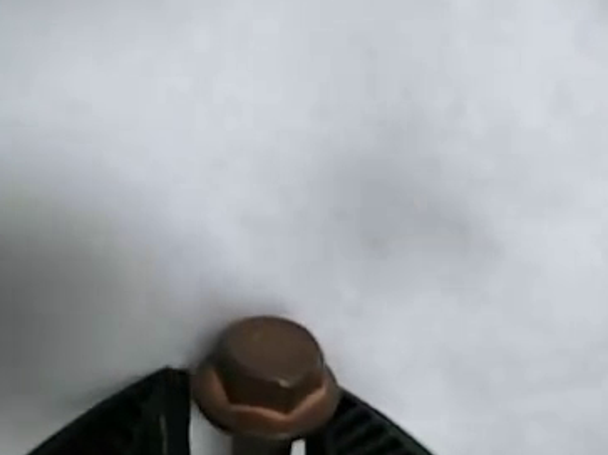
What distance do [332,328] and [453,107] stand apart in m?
0.040

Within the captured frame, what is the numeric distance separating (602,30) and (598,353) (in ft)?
0.177

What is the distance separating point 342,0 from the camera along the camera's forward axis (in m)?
0.105

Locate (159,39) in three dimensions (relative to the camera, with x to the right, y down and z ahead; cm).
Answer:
(-2.0, -2.6, 10.4)

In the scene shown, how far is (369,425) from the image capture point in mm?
115

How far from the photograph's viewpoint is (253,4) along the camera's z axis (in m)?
0.103

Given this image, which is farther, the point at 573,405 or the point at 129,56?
the point at 573,405

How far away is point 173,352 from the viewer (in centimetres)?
12.5

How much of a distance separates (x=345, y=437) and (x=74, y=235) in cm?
5.2

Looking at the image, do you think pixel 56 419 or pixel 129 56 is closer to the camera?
pixel 129 56

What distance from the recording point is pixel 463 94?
0.112m

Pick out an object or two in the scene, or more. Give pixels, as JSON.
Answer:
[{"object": "copper bolt", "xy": [263, 375]}]

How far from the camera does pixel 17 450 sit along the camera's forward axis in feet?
0.422

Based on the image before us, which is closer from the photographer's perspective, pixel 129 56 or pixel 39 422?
pixel 129 56

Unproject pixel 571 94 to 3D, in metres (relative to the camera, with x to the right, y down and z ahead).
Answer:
(0.037, -0.019, 0.113)

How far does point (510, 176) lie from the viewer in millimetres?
118

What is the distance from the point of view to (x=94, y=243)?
0.115 meters
